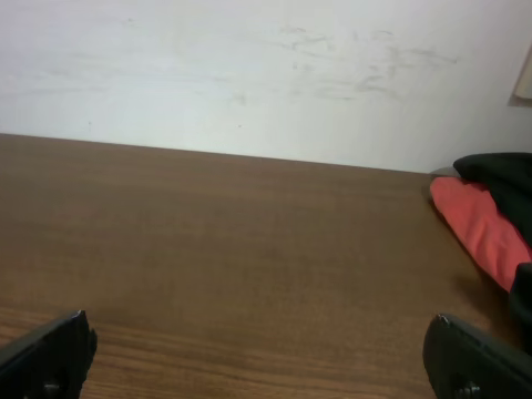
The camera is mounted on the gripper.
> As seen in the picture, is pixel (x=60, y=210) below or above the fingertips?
above
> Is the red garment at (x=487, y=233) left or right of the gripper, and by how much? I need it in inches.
10.5 in right
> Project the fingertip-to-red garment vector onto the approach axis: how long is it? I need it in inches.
11.7 in
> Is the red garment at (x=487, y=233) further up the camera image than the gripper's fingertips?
yes
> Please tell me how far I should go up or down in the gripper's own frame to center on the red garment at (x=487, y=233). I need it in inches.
5.5 in down
